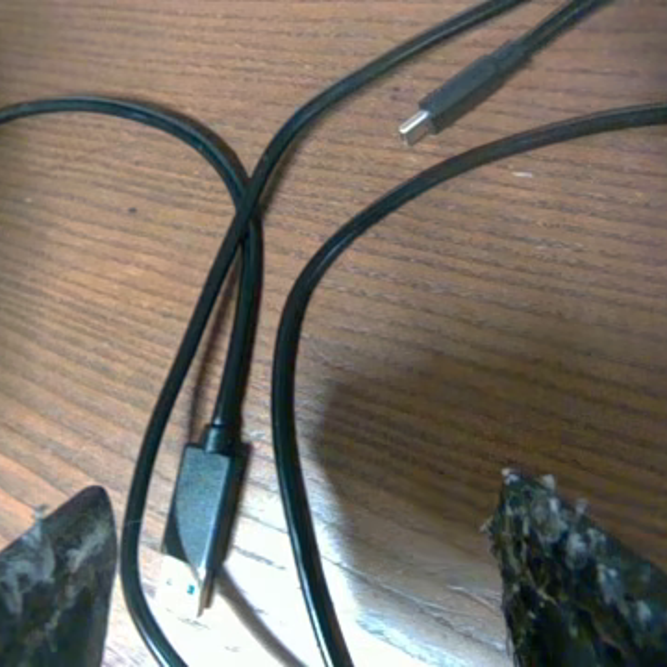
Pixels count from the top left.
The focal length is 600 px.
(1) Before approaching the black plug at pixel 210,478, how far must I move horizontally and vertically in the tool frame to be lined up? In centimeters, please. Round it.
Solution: 2 cm left, 2 cm down
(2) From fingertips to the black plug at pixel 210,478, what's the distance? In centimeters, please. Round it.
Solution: 5 cm
